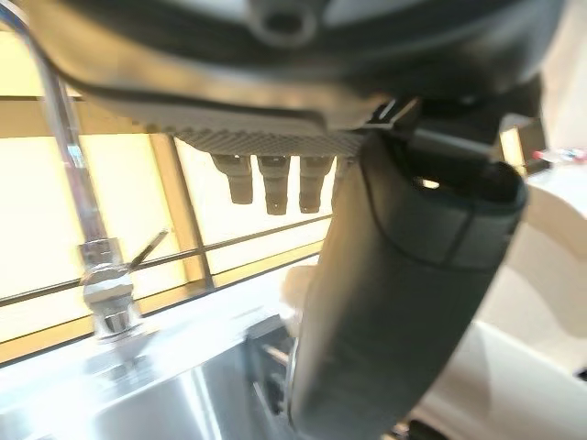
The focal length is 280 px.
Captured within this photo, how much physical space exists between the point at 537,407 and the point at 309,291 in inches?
3.03

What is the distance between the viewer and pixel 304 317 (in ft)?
0.305

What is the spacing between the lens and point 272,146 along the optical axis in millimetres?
79

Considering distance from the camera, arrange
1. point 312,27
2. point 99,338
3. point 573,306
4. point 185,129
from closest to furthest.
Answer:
point 312,27 → point 185,129 → point 573,306 → point 99,338

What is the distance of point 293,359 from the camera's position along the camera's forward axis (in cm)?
10.4

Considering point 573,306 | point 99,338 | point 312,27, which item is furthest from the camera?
point 99,338

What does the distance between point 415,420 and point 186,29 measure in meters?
0.139

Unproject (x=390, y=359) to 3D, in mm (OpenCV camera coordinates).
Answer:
(22, 34, 74)

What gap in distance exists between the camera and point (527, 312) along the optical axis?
6.59 inches

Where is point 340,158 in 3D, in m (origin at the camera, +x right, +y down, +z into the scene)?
(0.009, -0.019, 0.073)

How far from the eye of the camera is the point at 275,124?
66 mm

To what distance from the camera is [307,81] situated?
55 millimetres

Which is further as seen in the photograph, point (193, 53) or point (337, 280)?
point (337, 280)

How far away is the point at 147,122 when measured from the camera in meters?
0.067

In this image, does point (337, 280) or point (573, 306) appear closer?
point (337, 280)

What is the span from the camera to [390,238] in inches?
2.20

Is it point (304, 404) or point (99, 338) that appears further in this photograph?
point (99, 338)

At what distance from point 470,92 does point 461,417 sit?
98mm

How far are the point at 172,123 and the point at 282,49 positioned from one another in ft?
0.109

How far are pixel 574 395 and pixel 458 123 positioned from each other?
0.091 metres

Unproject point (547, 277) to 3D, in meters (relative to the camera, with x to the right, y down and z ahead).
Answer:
(0.147, 0.028, 0.170)

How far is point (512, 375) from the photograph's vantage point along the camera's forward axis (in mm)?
86

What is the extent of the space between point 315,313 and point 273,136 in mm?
53
